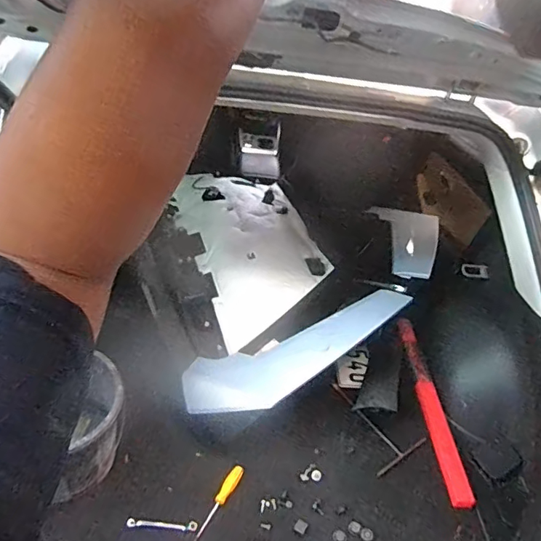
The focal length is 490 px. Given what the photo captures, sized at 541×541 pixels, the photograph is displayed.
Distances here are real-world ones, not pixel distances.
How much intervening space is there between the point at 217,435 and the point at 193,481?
0.343ft

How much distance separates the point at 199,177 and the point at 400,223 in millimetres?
746

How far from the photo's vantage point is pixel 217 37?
0.722 feet

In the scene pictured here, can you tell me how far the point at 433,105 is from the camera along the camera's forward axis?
3.385ft

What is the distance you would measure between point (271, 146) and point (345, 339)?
137.9cm

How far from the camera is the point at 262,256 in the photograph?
1.534 meters

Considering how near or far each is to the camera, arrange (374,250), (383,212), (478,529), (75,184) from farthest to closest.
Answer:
1. (383,212)
2. (374,250)
3. (478,529)
4. (75,184)

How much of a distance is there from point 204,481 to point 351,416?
1.256ft

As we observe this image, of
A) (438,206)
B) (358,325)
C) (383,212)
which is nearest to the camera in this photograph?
(358,325)

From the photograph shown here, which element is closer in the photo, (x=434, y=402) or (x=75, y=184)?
(x=75, y=184)

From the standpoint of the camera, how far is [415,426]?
120.2 centimetres

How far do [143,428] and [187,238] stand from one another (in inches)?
26.35

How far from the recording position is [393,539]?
3.228 ft

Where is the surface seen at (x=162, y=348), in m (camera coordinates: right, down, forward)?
(-0.257, 0.186, 1.184)

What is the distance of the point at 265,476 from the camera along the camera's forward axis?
1.058 m

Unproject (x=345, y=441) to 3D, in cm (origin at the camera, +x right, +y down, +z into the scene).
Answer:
(17.5, 40.3, 115.4)

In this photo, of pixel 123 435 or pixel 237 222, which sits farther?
pixel 237 222

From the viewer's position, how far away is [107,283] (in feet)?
1.085

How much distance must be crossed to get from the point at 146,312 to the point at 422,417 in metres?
0.725

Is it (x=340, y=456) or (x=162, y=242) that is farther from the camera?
(x=162, y=242)

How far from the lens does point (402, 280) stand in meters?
1.341

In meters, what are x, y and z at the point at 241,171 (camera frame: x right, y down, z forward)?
(-0.126, -0.424, 2.140)

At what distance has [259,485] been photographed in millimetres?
1044
